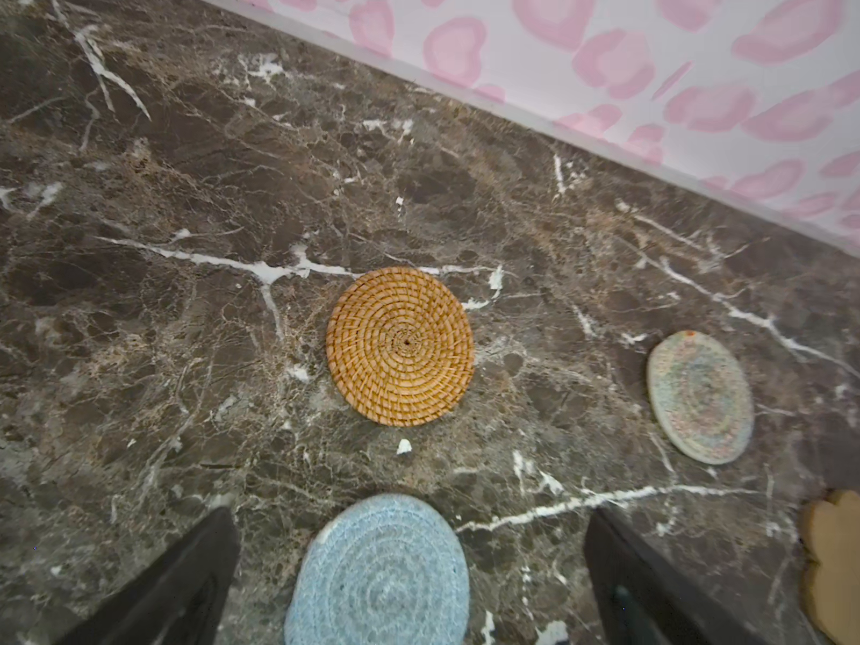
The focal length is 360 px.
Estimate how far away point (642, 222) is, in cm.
35.2
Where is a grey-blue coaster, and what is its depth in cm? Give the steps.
Location: (383, 589)
Opposite edges: (300, 569), (467, 569)
Size in pixels = 467 − 300 = 167 px
True size ≈ 10.1 cm
Depth = focal length × true size ÷ size in pixels = 360 × 10.1 ÷ 167 = 21.8 cm
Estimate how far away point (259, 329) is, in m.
0.235
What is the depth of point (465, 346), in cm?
26.4
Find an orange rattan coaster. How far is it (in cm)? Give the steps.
Location: (401, 343)
Opposite edges: (374, 271), (424, 422)
Size in pixels = √((424 − 374)² + (422 − 271)²) = 159 px
True size ≈ 10.5 cm
Depth = focal length × true size ÷ size in pixels = 360 × 10.5 ÷ 159 = 23.8 cm
